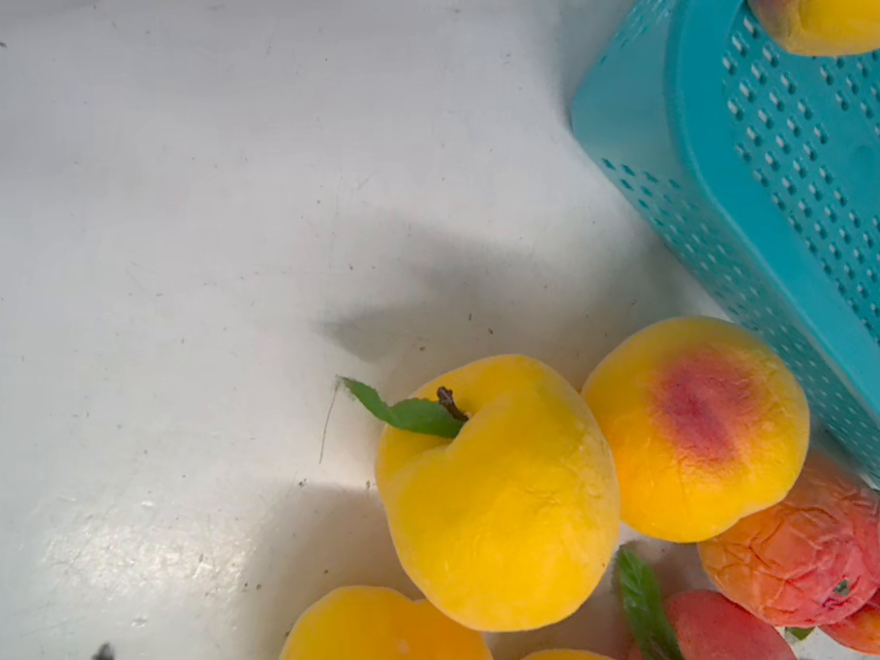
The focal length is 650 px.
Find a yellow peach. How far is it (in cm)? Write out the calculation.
Location: (497, 499)
Edge pixels: (393, 539), (610, 455)
Apparent size = sqrt((610 - 393)^2 + (539 - 455)^2) = 233 px
Real size ≈ 6.6 cm
Depth = focal length * real size / apparent size = 650 * 6.6 / 233 = 18.4 cm
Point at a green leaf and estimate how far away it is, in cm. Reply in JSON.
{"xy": [639, 588], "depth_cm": 28.4}
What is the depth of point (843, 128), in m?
0.295
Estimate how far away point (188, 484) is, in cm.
21.2
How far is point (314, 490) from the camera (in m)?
0.230
